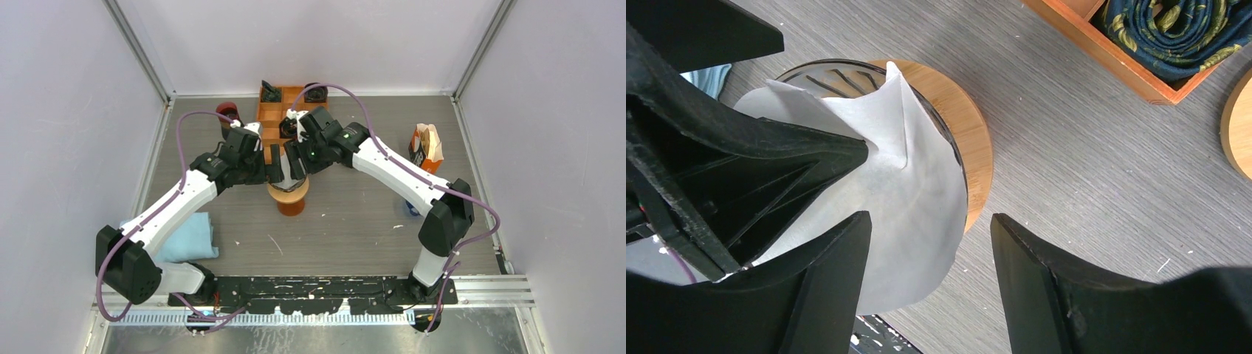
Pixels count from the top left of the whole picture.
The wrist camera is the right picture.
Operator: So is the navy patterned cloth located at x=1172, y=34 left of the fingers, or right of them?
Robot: right
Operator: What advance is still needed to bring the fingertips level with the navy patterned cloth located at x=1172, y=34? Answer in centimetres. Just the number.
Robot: 14.2
